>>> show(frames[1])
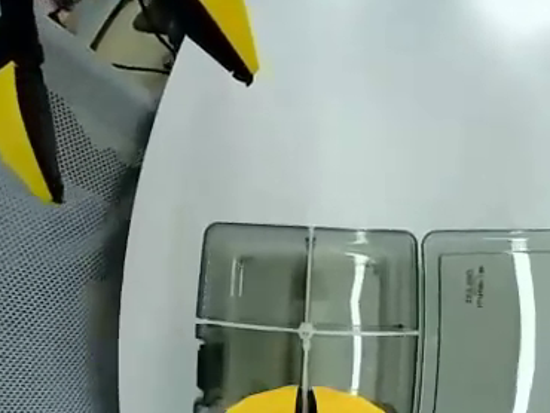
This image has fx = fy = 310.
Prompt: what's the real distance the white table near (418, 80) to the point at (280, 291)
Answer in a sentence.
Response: Between the white table near (418, 80) and the point at (280, 291), the distance is 22.4 centimetres.

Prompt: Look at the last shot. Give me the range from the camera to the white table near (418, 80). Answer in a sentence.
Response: Looking through the camera, the white table near (418, 80) is about 25.5 centimetres away.

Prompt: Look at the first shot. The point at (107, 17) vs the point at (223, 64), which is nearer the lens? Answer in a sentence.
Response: Comparing how far the point at (107, 17) and the point at (223, 64) are from the camera, the nearer is the point at (223, 64).

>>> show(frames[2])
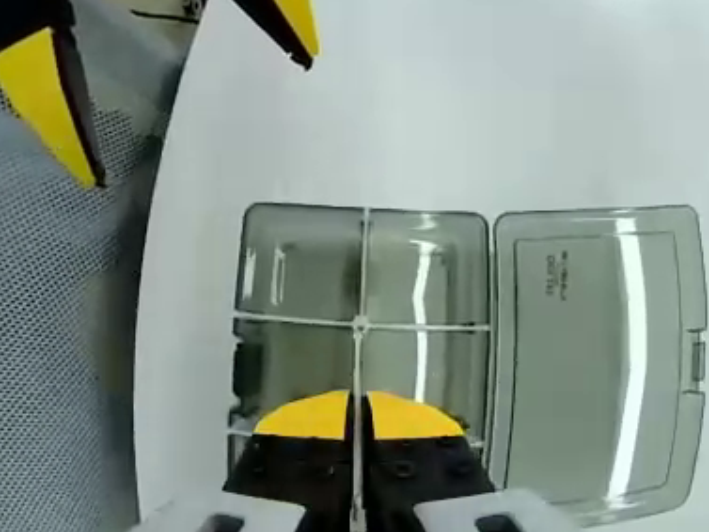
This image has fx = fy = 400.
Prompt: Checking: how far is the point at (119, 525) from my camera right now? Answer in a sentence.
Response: The scene depth at the point at (119, 525) is 20.2 centimetres.

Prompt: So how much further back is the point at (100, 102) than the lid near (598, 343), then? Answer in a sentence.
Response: Compared with the lid near (598, 343), the point at (100, 102) is farther from the lens by 4.1 centimetres.

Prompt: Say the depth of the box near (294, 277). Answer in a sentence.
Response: The distance from the camera to the box near (294, 277) is 22.3 centimetres.

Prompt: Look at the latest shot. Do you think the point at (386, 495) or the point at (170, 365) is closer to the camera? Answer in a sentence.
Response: In the comparison between the point at (386, 495) and the point at (170, 365), the closer to the camera is the point at (386, 495).

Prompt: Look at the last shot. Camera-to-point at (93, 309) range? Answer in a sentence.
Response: The distance between the lens and the point at (93, 309) is 22.2 centimetres.

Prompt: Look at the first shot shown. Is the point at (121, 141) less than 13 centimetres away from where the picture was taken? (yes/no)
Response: No.

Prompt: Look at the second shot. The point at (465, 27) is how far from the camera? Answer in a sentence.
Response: The camera sees the point at (465, 27) at a depth of 25.5 centimetres.

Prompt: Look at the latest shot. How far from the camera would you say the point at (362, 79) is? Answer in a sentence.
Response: The distance between the lens and the point at (362, 79) is 24.6 centimetres.

